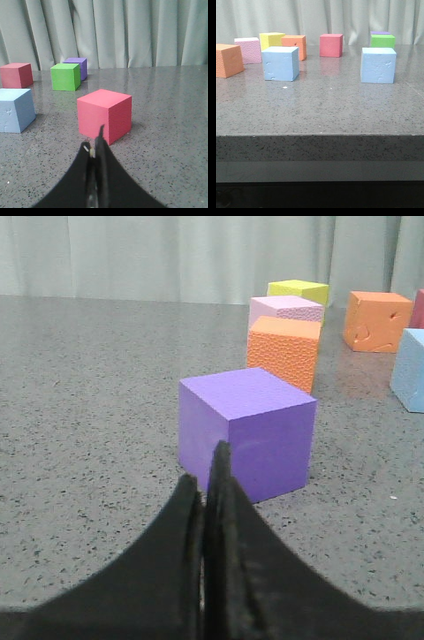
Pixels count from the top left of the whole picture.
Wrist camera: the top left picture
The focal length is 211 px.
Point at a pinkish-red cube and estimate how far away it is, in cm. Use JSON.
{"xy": [104, 115], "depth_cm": 29.1}
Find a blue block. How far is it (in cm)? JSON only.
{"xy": [8, 110], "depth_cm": 34.5}
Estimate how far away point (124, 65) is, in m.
0.748
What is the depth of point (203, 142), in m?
0.298
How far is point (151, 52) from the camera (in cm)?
72.7
